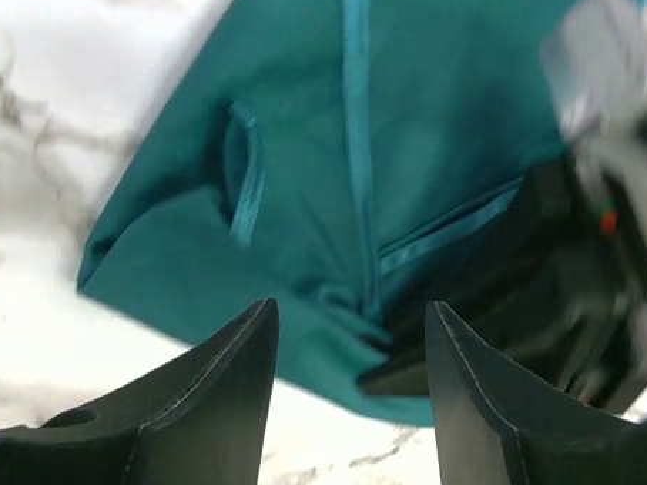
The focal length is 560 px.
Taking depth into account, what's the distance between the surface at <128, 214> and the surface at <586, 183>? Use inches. 5.8 inches
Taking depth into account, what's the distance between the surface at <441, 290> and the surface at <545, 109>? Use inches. 3.6 inches
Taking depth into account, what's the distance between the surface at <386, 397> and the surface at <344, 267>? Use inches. 2.4 inches
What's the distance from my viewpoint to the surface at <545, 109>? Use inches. 9.3 inches
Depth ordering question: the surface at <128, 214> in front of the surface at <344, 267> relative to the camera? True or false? true
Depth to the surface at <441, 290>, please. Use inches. 8.8 inches
